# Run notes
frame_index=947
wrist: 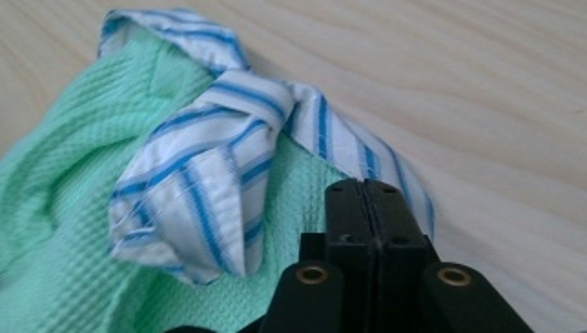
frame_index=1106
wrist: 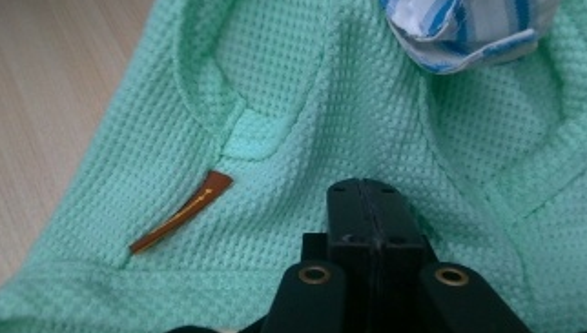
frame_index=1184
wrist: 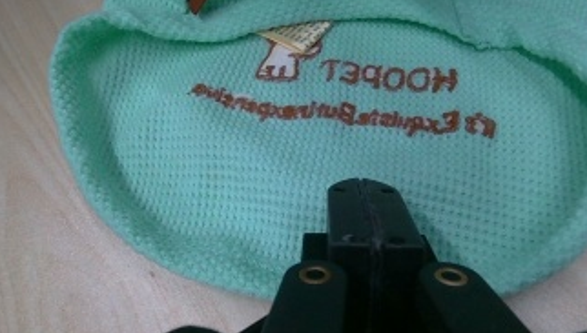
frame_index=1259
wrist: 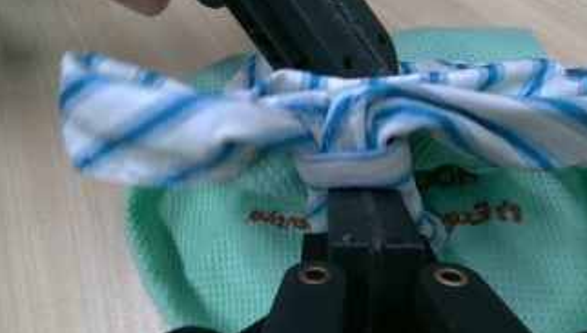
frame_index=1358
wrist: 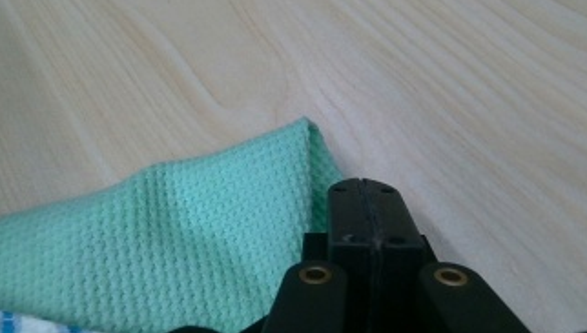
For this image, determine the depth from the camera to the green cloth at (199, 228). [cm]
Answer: Approx. 9.7 cm
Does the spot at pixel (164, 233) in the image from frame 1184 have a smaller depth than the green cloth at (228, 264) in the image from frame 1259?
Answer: Yep
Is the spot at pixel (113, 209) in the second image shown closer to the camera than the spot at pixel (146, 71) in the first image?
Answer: Yep
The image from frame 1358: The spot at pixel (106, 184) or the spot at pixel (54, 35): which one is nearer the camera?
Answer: The spot at pixel (106, 184)
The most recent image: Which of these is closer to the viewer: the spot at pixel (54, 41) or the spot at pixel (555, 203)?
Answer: The spot at pixel (555, 203)
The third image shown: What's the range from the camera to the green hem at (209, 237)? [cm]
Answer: Approx. 9.9 cm
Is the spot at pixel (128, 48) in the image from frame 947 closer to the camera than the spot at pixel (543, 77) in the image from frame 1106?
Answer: Nope
